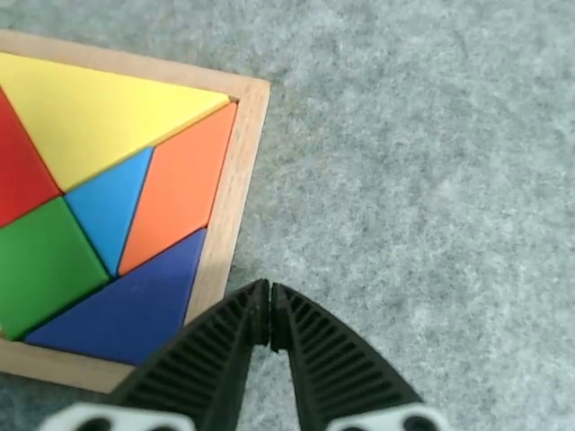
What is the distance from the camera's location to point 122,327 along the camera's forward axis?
0.13 metres

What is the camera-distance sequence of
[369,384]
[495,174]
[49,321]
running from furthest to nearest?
[495,174], [49,321], [369,384]

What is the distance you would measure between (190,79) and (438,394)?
0.15 m

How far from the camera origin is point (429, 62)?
17.4cm

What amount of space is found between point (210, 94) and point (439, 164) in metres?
0.09

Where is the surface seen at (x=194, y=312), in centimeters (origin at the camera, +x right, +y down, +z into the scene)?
(-3.5, 3.3, 13.6)

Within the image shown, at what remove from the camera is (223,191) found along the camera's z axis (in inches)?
5.78

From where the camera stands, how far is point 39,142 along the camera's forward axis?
145 millimetres

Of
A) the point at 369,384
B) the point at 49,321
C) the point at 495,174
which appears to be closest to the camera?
the point at 369,384

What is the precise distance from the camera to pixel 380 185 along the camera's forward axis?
6.19 inches

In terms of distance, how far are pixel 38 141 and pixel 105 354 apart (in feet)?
0.26

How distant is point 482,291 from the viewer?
14.9cm

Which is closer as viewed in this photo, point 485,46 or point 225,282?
point 225,282

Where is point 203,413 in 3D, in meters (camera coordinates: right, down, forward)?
(-0.018, 0.038, 0.077)

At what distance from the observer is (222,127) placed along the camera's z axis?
0.501ft

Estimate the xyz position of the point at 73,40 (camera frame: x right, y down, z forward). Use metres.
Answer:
(-0.093, -0.072, 0.168)

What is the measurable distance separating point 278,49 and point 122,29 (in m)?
0.07

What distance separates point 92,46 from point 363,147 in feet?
0.39

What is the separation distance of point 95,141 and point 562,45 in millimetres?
200

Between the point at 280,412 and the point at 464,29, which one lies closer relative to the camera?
the point at 280,412

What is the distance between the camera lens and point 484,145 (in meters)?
0.16

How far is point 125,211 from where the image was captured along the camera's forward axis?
0.14 metres

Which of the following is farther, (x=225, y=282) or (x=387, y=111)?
(x=387, y=111)
